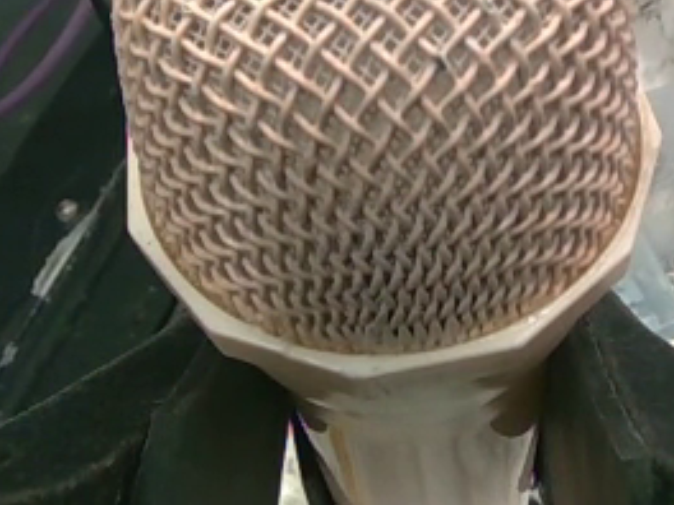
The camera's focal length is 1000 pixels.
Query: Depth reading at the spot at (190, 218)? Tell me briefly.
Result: 80 mm or so.
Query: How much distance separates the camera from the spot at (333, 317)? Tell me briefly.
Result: That's 82 mm.
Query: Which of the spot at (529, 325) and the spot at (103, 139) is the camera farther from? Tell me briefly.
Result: The spot at (103, 139).
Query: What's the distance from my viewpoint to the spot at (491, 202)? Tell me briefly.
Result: Maybe 73 mm.
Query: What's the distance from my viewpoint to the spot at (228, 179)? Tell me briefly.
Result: Approximately 74 mm.
